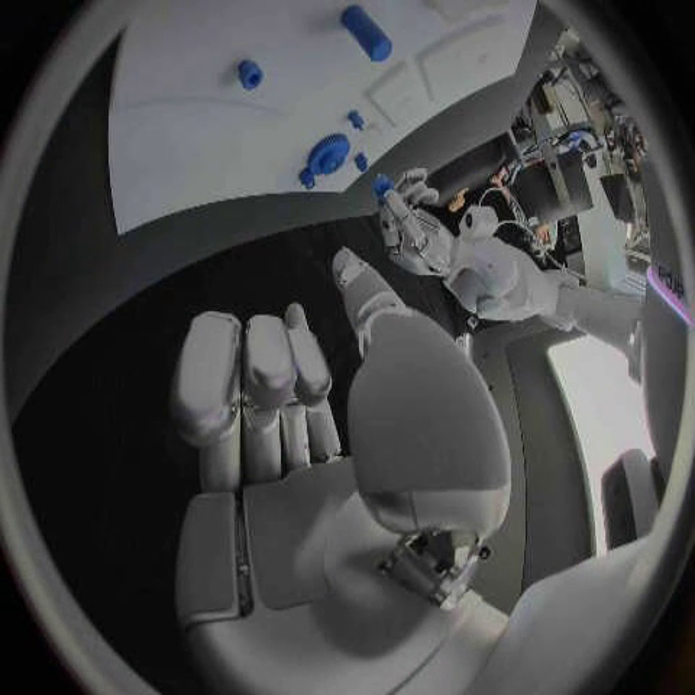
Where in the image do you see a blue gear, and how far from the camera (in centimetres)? <329, 151>, 19.6 centimeters
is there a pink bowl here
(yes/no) no
